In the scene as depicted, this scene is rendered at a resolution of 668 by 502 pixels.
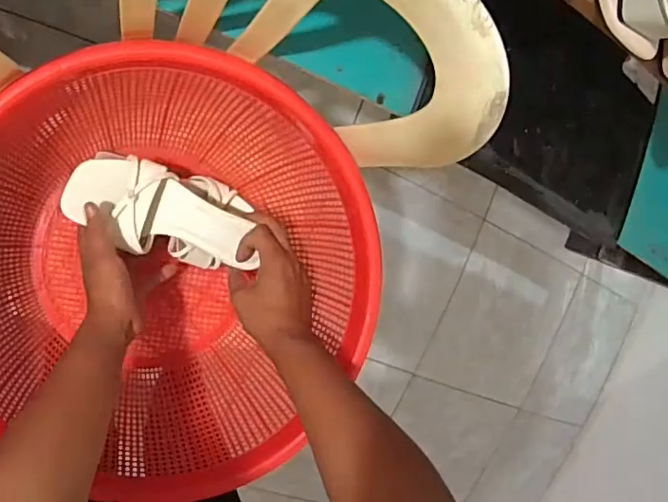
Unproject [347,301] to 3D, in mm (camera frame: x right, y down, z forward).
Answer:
(15, 54, 632)

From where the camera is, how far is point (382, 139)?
50.9cm

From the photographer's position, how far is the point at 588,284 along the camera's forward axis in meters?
1.518

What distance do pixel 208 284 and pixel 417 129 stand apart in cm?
39.5

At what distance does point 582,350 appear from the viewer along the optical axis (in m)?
1.584

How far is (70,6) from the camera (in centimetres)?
95.9

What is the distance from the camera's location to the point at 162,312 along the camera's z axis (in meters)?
0.715

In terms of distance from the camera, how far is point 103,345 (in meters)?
0.504

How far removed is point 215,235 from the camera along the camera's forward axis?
2.061ft

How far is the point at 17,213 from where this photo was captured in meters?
0.589

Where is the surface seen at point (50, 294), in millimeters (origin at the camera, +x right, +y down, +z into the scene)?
(-346, 58, 659)

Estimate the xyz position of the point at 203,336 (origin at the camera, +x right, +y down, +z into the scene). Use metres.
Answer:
(-0.171, 0.114, 0.760)

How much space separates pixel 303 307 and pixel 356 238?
94 mm

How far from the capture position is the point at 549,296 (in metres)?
1.485
